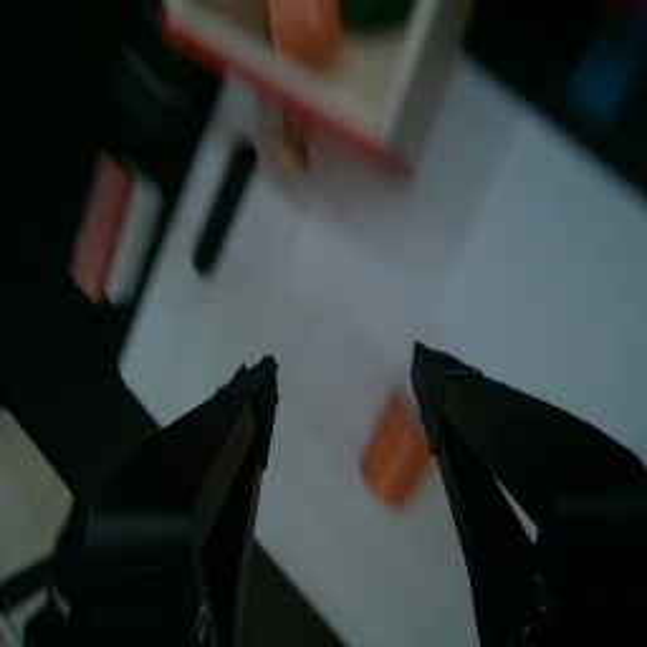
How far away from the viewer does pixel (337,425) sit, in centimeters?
~26.3 centimeters

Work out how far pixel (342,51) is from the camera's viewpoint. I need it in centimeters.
~24.5 centimeters

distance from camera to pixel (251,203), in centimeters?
~27.6 centimeters

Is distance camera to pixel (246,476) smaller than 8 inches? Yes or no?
Yes

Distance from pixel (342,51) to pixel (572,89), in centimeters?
~13.0 centimeters

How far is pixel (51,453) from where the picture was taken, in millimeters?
~361 millimeters

